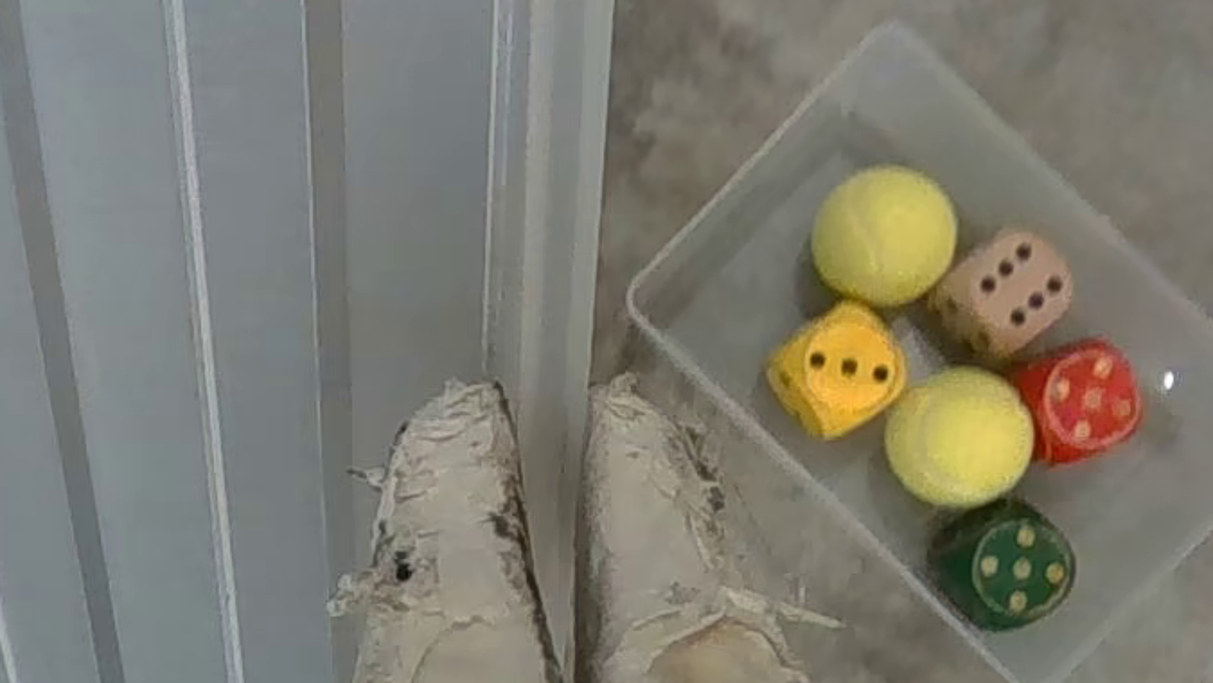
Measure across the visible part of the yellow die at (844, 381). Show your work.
Real size ≈ 5.2 cm
Endpoints: (807, 328), (871, 419)
Apparent size = √((871 − 807)² + (419 − 328)²) = 111 px
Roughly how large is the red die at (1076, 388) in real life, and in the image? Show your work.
Real size ≈ 5.1 cm
Endpoints: (1061, 346), (1099, 453)
Apparent size = √((1099 − 1061)² + (453 − 346)²) = 114 px
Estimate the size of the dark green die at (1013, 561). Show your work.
Real size ≈ 6.2 cm
Endpoints: (937, 592), (1069, 539)
Apparent size = √((1069 − 937)² + (592 − 539)²) = 142 px
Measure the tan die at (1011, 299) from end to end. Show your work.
Real size ≈ 4.9 cm
Endpoints: (970, 252), (1042, 335)
Apparent size = √((1042 − 970)² + (335 − 252)²) = 110 px
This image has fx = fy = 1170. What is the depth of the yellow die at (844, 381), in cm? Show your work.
Depth = focal length × real size / apparent size = 1170 × 5.2 / 111 = 54.8 cm
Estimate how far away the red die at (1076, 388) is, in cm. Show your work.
Depth = focal length × real size / apparent size = 1170 × 5.1 / 114 = 52.3 cm
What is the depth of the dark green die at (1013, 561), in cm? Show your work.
Depth = focal length × real size / apparent size = 1170 × 6.2 / 142 = 51.1 cm
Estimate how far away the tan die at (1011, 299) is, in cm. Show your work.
Depth = focal length × real size / apparent size = 1170 × 4.9 / 110 = 52.1 cm
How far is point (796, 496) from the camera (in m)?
0.584
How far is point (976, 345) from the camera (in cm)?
54.0
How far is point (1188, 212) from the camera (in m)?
0.568
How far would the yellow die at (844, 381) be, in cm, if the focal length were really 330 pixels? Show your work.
Depth = focal length × real size / apparent size = 330 × 5.2 / 111 = 15.5 cm
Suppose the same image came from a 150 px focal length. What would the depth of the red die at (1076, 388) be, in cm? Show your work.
Depth = focal length × real size / apparent size = 150 × 5.1 / 114 = 6.7 cm
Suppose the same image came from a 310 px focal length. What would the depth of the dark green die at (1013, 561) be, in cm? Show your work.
Depth = focal length × real size / apparent size = 310 × 6.2 / 142 = 13.5 cm
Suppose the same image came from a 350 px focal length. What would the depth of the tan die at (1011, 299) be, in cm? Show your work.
Depth = focal length × real size / apparent size = 350 × 4.9 / 110 = 15.6 cm
